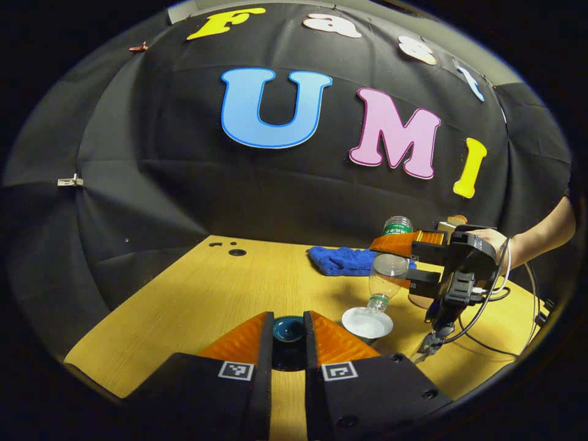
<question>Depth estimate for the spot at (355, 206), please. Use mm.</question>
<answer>639 mm</answer>
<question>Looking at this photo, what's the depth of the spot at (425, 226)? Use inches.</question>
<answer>27.4 in</answer>
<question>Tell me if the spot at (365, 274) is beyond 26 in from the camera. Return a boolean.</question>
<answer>false</answer>
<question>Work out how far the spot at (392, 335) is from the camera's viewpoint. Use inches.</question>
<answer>10.0 in</answer>
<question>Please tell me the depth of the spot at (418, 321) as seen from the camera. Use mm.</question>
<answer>284 mm</answer>
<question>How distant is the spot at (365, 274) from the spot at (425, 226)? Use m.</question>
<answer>0.435 m</answer>
